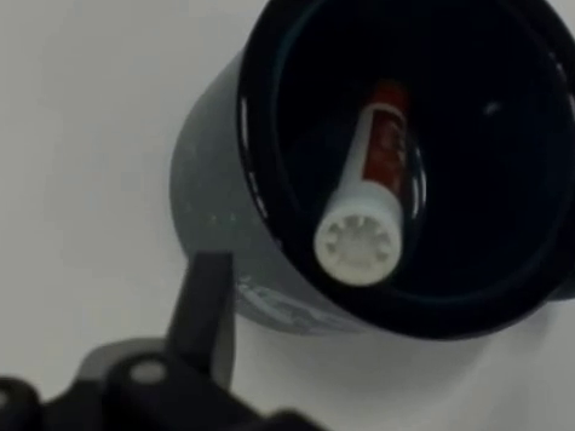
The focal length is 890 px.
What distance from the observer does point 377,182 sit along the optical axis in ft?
0.66

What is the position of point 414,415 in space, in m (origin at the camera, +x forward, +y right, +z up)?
(0.301, 0.043, -0.067)

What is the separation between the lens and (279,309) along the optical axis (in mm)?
244

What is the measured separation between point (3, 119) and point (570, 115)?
16.5cm

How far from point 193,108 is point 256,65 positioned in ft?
0.27

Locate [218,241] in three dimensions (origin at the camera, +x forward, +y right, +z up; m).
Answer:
(0.242, -0.019, -0.007)

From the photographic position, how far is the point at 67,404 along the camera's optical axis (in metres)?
0.12

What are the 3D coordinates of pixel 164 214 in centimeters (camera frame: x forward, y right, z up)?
(28.3, -3.9, 0.0)

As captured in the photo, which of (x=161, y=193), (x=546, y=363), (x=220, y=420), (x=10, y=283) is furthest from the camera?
(x=546, y=363)

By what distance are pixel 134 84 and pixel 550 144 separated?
13.2cm

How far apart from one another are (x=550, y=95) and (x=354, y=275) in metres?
0.09

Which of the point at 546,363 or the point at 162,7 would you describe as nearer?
the point at 162,7

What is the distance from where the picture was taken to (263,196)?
198mm

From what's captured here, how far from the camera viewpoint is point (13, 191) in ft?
0.88

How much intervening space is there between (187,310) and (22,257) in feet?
0.48

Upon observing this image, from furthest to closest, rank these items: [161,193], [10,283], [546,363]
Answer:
1. [546,363]
2. [161,193]
3. [10,283]

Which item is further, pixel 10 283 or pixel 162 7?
pixel 162 7

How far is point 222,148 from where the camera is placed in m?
0.21

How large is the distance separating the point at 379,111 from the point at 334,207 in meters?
0.07

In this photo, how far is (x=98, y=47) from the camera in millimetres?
284

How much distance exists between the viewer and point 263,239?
0.670ft

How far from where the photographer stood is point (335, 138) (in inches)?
11.00

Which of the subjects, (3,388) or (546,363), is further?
(546,363)
